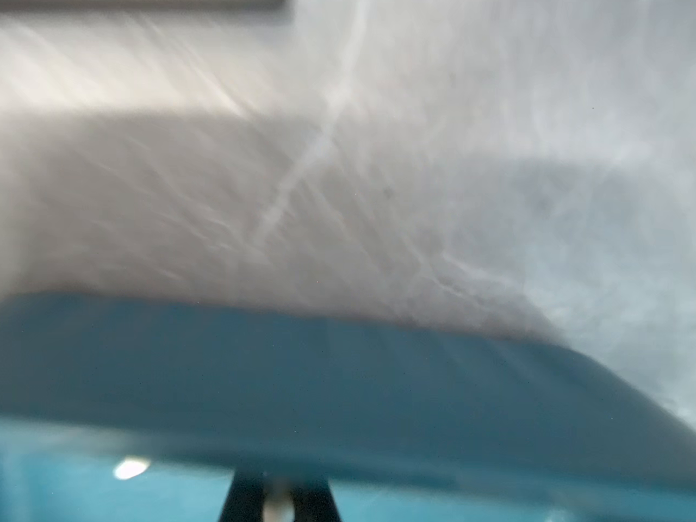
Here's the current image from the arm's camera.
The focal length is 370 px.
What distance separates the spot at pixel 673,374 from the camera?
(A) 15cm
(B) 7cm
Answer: (A) 15cm
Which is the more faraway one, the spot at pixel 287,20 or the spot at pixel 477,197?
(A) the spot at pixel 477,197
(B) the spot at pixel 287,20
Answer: (A) the spot at pixel 477,197
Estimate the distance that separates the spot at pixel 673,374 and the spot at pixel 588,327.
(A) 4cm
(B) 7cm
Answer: (A) 4cm
